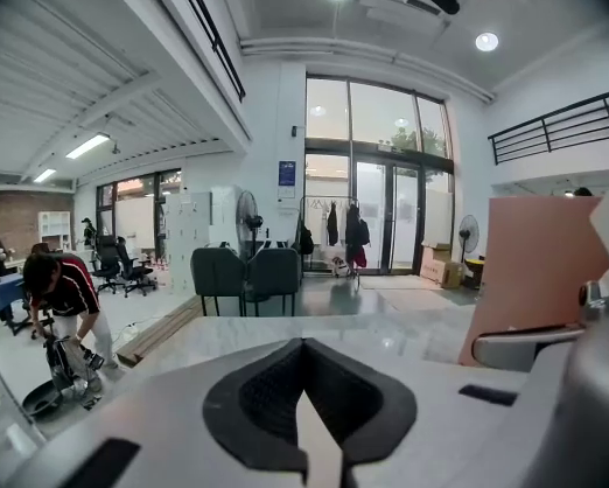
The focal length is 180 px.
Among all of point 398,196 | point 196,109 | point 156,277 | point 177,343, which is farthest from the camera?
point 398,196

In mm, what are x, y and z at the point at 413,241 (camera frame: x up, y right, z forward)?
(79, 2397, 3540)

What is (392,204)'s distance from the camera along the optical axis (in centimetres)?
343.8

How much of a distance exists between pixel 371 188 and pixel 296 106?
2.193 meters

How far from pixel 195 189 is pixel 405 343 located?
3775mm

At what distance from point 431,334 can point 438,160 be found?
4.592 m

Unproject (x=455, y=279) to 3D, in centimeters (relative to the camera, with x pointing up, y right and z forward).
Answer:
(-64.2, 285.0, 270.3)

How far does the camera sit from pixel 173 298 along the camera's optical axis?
2530mm

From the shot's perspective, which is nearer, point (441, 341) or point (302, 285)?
point (441, 341)

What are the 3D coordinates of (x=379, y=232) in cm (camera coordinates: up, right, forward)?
(23.5, 154.6, 347.5)

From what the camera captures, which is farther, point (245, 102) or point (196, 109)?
point (245, 102)

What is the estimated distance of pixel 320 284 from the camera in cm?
299.0

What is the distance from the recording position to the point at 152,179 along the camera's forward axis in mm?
3174

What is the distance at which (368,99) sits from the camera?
3.203m

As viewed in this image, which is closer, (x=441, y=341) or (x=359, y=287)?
(x=441, y=341)

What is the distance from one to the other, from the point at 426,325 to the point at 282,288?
44.14 inches

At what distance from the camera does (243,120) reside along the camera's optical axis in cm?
233.4

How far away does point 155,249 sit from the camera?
3.330m

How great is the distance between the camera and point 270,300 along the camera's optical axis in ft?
7.447

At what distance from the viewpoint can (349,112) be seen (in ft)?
10.491

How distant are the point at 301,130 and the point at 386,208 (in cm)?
227.6

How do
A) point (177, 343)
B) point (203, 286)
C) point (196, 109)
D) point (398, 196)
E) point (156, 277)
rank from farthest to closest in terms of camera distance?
1. point (398, 196)
2. point (156, 277)
3. point (196, 109)
4. point (203, 286)
5. point (177, 343)

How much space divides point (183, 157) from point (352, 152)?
3.400 m
